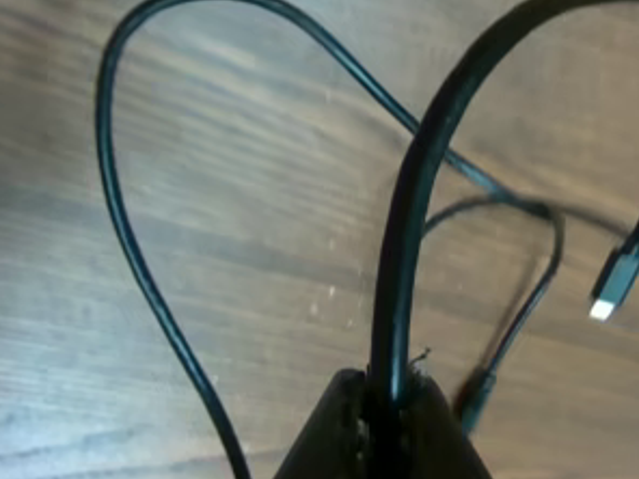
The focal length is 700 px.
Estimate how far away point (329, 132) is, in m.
0.288
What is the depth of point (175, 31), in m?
0.254
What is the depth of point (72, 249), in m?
0.262
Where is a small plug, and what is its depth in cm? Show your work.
Pixel: (620, 270)
Edges: (597, 317), (630, 251)
Apparent span = sqrt((630 - 597)**2 + (317 - 251)**2) = 74 px
Actual span ~ 4.0 cm
Depth = focal length * actual span / apparent span = 700 * 4.0 / 74 = 37.8 cm
